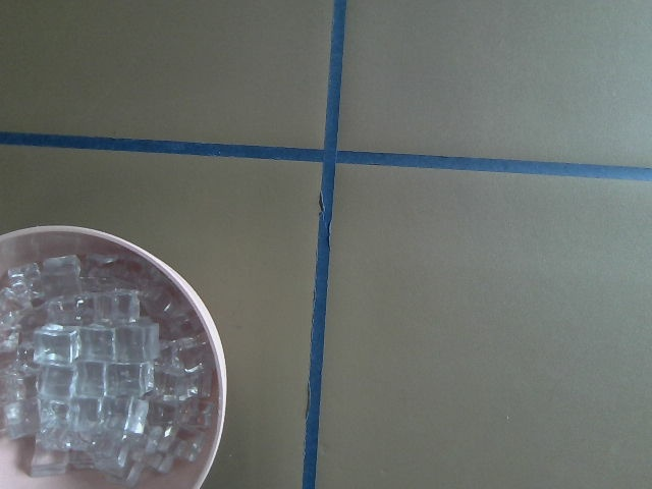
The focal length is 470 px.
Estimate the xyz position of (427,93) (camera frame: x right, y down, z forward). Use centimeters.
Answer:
(7.9, -11.8, 37.2)

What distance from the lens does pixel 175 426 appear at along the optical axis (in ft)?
1.05

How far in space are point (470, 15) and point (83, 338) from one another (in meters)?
0.37

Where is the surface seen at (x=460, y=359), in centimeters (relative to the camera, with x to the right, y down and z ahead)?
(10.5, 9.1, 37.0)

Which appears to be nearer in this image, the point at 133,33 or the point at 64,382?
the point at 64,382

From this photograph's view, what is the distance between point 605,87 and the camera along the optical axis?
369mm

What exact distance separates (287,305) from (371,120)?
160 millimetres

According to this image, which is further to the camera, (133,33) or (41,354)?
(133,33)

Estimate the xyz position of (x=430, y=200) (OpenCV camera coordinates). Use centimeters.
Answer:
(8.1, -3.4, 37.1)

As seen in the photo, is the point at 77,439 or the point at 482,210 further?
the point at 482,210

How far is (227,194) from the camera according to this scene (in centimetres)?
37.4

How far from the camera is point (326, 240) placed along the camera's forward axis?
1.223 feet

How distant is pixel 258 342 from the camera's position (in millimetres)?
372

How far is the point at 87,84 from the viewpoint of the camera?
37.8cm

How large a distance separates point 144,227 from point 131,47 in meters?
0.14

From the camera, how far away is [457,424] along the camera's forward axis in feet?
1.21

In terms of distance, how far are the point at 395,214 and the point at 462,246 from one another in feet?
0.19

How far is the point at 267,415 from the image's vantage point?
37.2 cm

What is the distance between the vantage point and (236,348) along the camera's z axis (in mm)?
373

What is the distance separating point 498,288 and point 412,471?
0.520ft

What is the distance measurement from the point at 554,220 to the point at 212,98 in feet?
0.94
